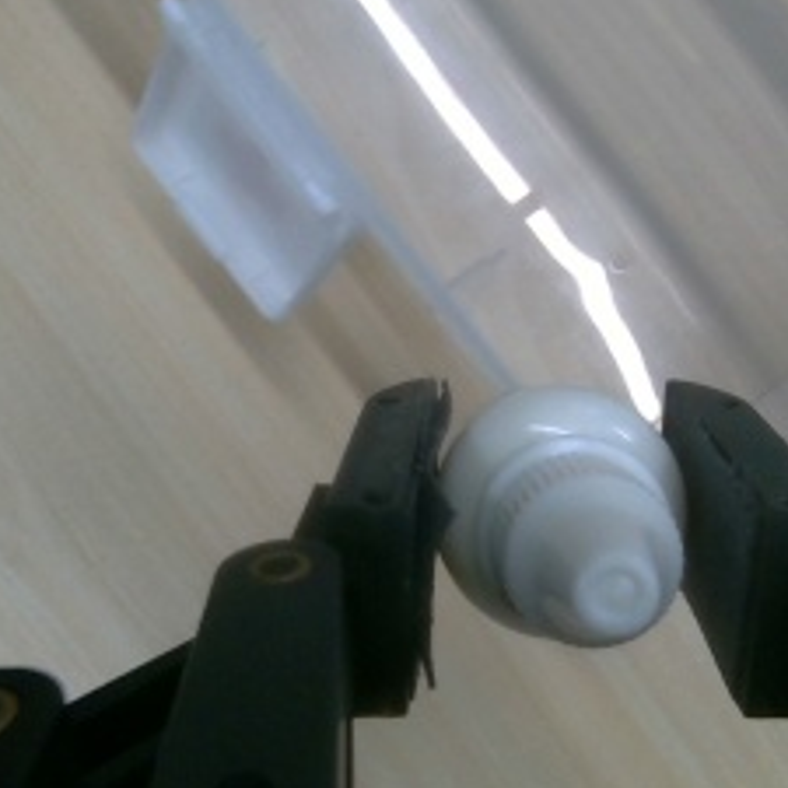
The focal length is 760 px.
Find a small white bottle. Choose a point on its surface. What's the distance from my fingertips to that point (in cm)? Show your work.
Where the fingertips would meet: at (538, 433), depth ≈ 11.2 cm
Small white bottle: at (565, 495), depth ≈ 7.7 cm
Ahead = object depth − fingertip depth = 7.7 − 11.2 = -3.5 cm
Right of the fingertips ≈ 0.0 cm
Down from the fingertips ≈ 0.4 cm
Distance = √(ahead² + right² + down²) = √((-3.5)² + 0.0² + 0.4²) = 3.5 cm
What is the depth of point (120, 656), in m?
0.259
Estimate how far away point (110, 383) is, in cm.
26.1
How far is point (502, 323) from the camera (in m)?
0.274
